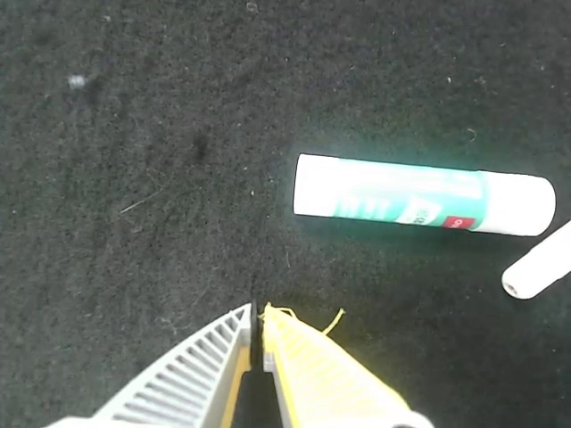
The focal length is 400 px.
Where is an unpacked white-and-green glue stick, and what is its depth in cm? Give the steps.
Position in the image: (419, 194)
Edges: (422, 225), (427, 167)
Apparent size = √((427 − 422)² + (225 − 167)²) = 58 px
Physical size ≈ 1.7 cm
Distance from the camera = focal length × physical size / apparent size = 400 × 1.7 / 58 = 11.7 cm
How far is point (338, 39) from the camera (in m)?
0.14
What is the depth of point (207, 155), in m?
0.14
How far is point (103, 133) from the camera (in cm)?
13.7
